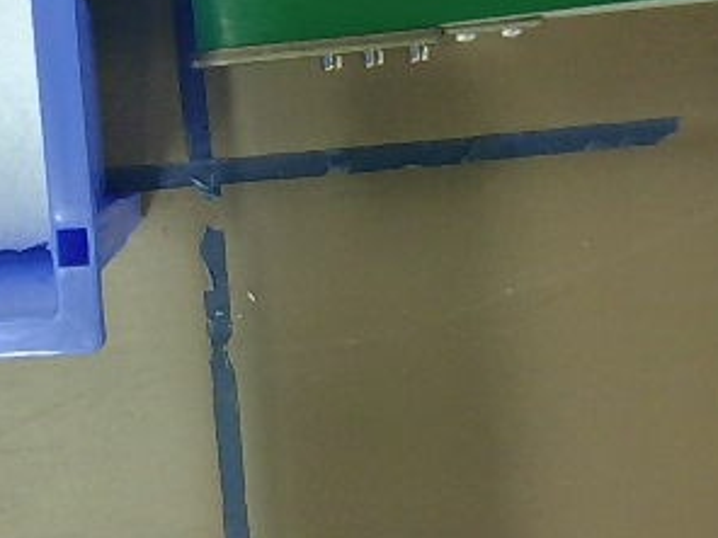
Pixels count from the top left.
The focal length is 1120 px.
Question: Kindly provide the distance between the surface at [120, 459] and the surface at [648, 219].
Answer: 0.228m.

Question: distance camera the surface at [648, 219]
Answer: 0.455m.

Question: So how far away from us is the surface at [120, 459] in this picture?
Answer: 0.445m.

Question: What depth does the camera see the surface at [40, 219] at?
Answer: 0.398m.

Question: From the surface at [648, 260], how far is the surface at [333, 306]?
Answer: 0.124m.

Question: What's the depth of the surface at [648, 260] in this frame?
Answer: 0.457m.

Question: How far does the camera sit from the surface at [479, 170]?
Answer: 0.445m.

